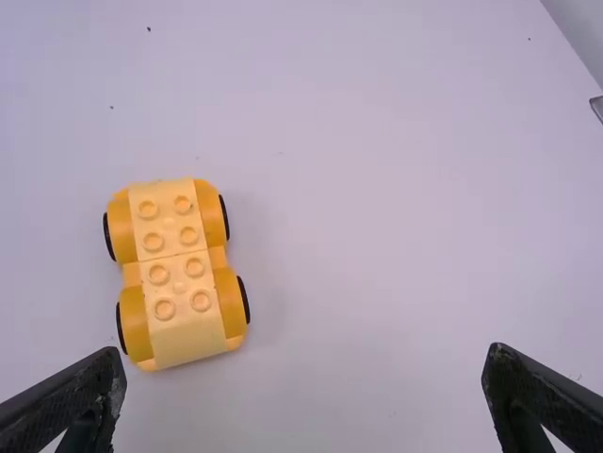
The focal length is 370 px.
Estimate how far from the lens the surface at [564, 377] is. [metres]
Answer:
That's 0.072 metres.
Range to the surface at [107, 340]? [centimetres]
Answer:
Estimated at 18.8 centimetres.
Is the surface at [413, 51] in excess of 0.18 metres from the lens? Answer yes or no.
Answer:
Yes.
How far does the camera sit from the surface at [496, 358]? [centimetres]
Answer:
Roughly 8.9 centimetres.
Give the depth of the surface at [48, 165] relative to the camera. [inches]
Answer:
Around 8.3 inches.
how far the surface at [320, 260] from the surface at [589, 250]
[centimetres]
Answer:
approx 21.9 centimetres
